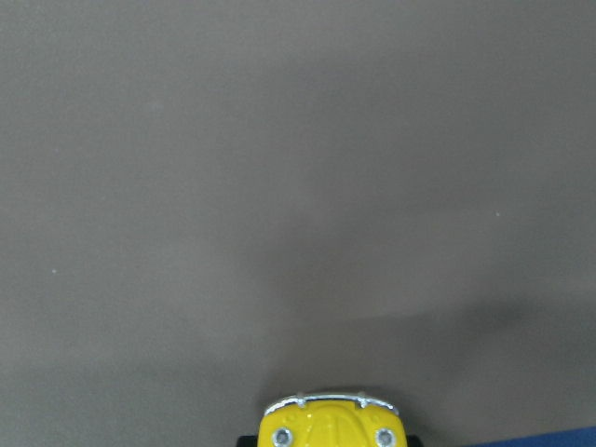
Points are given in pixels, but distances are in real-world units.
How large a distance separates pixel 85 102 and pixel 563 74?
0.521 feet

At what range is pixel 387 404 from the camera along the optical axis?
145 millimetres

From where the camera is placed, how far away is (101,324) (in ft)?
0.485

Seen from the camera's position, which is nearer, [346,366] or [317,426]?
[317,426]

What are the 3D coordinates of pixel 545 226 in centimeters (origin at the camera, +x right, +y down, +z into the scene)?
(9.0, 0.0, 15.8)

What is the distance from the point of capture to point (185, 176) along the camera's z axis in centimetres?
14.2

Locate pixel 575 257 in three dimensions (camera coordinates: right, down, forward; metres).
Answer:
(0.104, 0.012, 0.161)

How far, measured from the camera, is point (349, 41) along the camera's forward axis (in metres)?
0.139

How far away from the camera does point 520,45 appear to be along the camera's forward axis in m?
0.144

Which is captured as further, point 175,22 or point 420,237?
point 420,237

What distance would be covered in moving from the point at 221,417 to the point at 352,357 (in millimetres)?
53

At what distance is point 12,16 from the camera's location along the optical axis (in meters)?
0.128

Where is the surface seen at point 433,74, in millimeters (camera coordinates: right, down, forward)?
(45, -50, 144)

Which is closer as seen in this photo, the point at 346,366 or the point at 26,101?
the point at 26,101

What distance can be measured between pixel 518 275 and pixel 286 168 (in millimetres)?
95

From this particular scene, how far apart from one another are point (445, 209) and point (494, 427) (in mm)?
92

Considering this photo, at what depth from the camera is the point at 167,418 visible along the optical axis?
156mm

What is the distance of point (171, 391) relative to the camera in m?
0.155

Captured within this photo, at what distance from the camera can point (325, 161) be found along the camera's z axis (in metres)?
0.145

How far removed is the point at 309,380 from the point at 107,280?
8.0cm

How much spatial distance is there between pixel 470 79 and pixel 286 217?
7.7 cm
